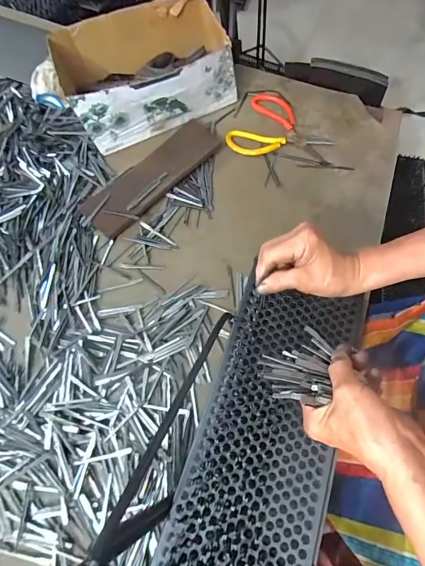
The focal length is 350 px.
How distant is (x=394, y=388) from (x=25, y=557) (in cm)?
46.6

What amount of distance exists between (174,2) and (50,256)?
50.4 cm

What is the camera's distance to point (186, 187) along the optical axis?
1.945 feet

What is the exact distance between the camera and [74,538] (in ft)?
1.359

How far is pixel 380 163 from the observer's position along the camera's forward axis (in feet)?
1.854

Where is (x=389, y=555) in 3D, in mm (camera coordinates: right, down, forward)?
(202, 307, 376)

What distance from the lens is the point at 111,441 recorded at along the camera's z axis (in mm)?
443

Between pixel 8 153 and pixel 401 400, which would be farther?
pixel 8 153

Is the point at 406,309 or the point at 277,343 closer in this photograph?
the point at 277,343

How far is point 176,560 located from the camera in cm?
33.4

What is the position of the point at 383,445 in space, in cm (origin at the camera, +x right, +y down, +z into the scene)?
(13.1, 12.3, 25.1)

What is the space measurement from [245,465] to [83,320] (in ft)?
0.984

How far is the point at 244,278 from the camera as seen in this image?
0.515 metres

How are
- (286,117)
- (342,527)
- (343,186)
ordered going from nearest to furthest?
1. (342,527)
2. (343,186)
3. (286,117)

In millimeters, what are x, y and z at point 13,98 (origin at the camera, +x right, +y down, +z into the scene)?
(-380, -360, 717)

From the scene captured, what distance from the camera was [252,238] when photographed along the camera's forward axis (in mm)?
551

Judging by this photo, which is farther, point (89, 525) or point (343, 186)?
point (343, 186)

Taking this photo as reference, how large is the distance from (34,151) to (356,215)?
1.894 feet

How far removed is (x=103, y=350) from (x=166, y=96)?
1.385 ft

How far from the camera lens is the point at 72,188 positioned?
2.039ft

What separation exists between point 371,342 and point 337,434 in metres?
0.210

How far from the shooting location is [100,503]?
0.425 m

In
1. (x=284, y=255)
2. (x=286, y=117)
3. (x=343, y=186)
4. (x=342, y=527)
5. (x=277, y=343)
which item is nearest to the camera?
(x=284, y=255)
